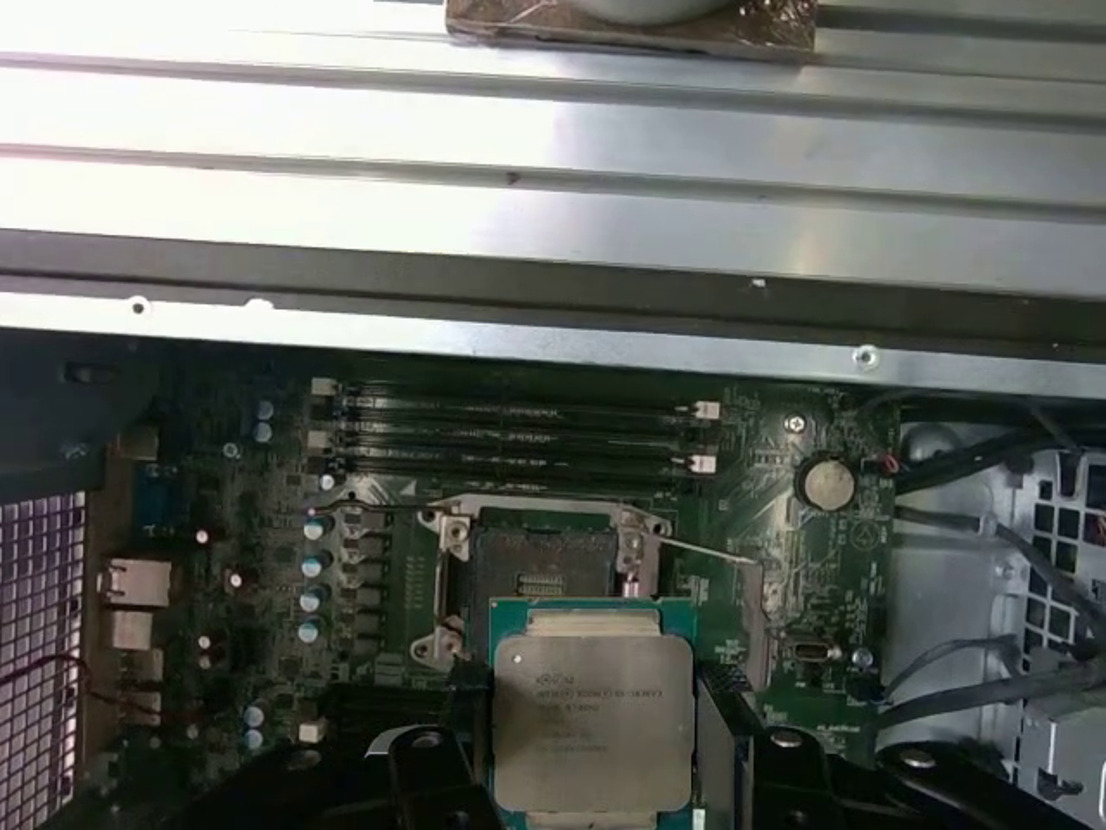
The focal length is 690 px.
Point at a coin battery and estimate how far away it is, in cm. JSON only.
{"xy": [828, 483], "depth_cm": 27.8}
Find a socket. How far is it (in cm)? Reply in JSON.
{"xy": [545, 561], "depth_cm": 28.2}
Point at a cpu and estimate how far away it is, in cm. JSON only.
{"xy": [591, 716], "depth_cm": 14.9}
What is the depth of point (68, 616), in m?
0.239
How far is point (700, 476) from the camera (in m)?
0.270
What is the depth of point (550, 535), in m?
0.281
